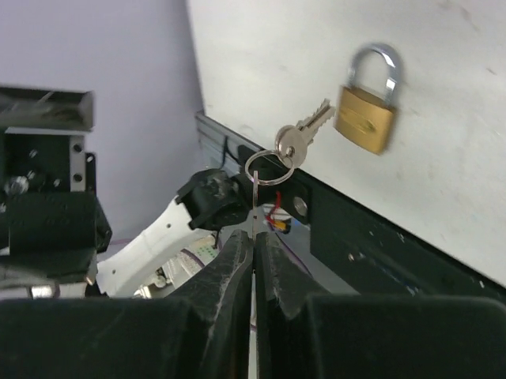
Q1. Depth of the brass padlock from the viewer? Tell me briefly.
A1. Roughly 339 mm from the viewpoint.

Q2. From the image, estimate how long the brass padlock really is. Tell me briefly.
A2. Around 101 mm, longest side.

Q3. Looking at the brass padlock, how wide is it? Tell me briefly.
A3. About 55 mm across.

